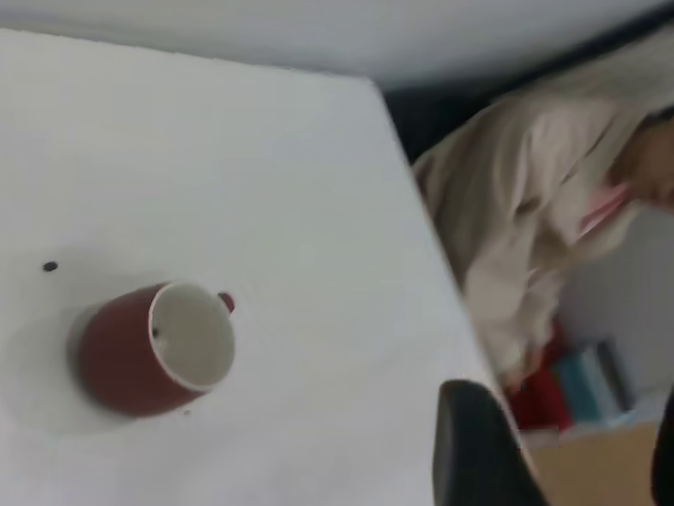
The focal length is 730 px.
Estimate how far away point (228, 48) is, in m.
0.782
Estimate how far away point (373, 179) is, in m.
0.917
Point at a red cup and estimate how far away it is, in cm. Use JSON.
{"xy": [158, 345], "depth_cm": 50.3}
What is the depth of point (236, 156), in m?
0.729
